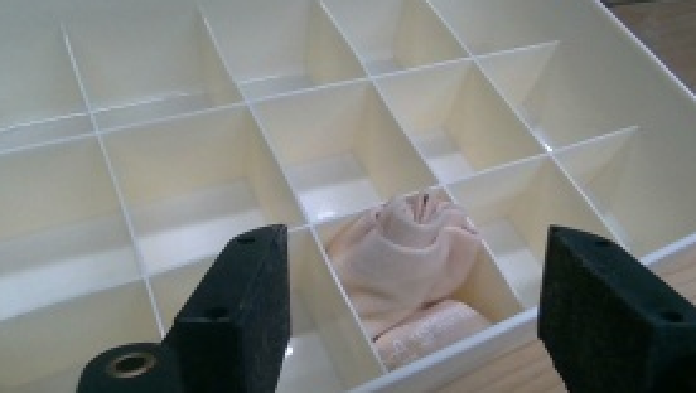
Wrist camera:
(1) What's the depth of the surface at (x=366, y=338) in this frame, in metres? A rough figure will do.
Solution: about 0.17 metres
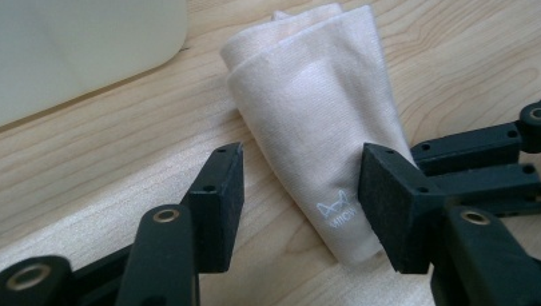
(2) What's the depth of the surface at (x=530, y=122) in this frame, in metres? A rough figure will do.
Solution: about 0.10 metres
